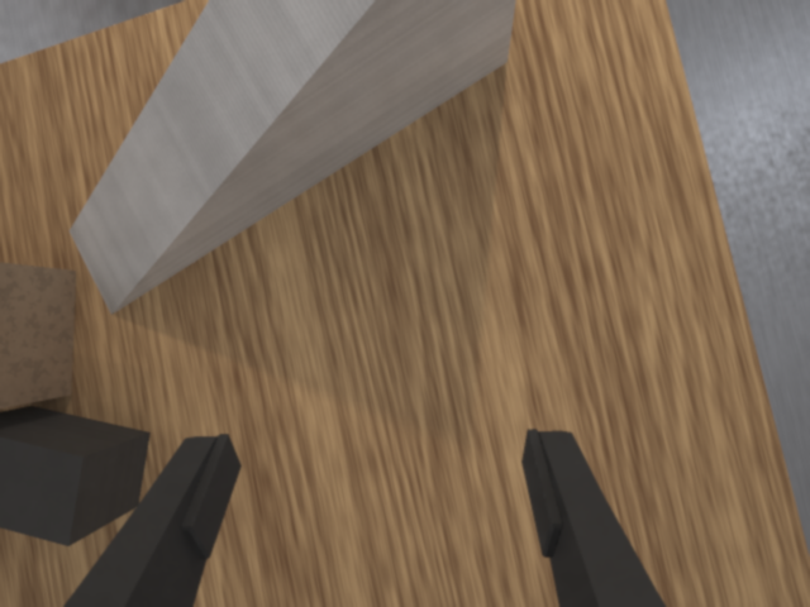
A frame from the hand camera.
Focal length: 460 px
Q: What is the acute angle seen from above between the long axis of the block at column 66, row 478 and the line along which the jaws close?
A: approx. 11°
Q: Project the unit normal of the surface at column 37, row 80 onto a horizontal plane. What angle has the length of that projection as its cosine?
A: approx. 90°
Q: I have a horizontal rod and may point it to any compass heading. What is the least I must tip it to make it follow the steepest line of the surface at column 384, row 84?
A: approx. 90°
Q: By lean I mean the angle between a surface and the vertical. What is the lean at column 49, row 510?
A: approx. 90°
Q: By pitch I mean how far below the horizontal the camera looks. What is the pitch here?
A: approx. 82°
